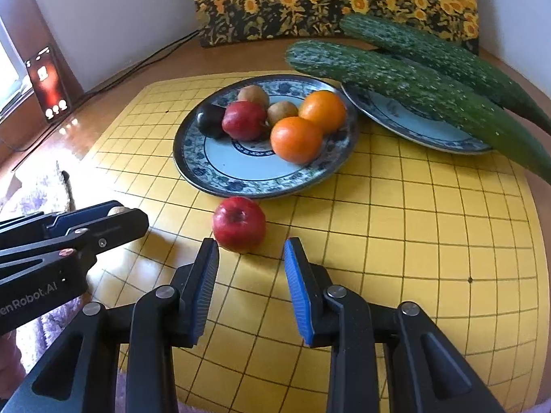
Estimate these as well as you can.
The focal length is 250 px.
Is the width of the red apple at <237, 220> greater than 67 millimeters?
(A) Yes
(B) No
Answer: B
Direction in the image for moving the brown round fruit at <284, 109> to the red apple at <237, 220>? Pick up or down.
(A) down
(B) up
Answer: A
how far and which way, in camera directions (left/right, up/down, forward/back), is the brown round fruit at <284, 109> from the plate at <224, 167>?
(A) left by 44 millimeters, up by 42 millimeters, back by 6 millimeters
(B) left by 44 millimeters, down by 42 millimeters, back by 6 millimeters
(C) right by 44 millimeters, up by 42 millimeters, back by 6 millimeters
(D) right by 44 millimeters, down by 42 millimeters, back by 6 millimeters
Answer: C
